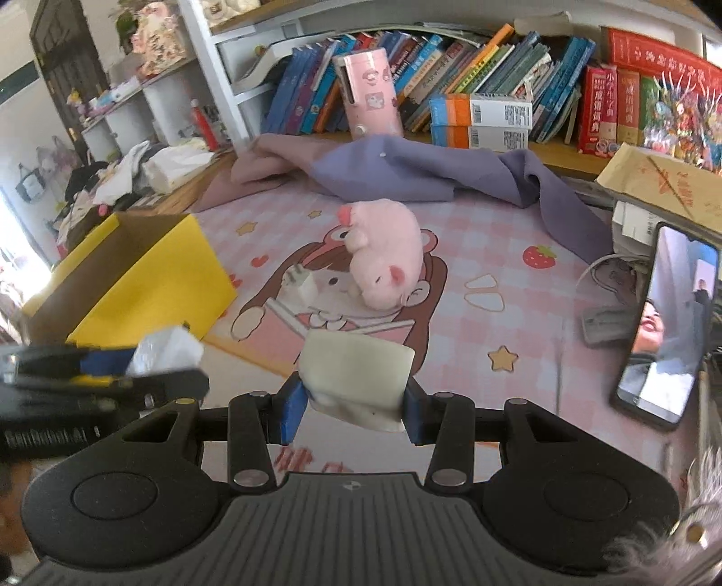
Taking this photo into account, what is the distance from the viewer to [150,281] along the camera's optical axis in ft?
0.90

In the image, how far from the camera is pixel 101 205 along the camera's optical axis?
74.4 centimetres

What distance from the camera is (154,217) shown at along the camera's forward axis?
0.34 m

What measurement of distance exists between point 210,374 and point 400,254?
8.42 inches

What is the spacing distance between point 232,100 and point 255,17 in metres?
0.18

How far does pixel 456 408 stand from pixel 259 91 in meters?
0.72

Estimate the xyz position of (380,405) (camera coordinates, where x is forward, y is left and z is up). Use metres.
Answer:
(0.107, -0.010, -0.034)

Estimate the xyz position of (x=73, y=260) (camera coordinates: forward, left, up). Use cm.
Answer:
(36.2, 39.5, 5.7)

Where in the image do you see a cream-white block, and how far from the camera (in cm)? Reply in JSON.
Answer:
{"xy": [357, 374], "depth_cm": 11.0}

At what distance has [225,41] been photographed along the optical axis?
0.49 meters

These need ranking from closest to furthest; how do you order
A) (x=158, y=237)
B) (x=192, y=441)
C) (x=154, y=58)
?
1. (x=192, y=441)
2. (x=158, y=237)
3. (x=154, y=58)

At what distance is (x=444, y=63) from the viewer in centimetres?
40.3

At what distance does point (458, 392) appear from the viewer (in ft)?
0.79

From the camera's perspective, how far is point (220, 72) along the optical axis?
50.5cm

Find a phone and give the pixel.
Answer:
(664,325)

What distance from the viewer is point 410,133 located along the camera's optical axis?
516mm

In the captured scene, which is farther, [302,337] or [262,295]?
[262,295]

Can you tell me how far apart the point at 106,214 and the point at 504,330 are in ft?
3.20

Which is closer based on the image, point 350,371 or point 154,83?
point 350,371
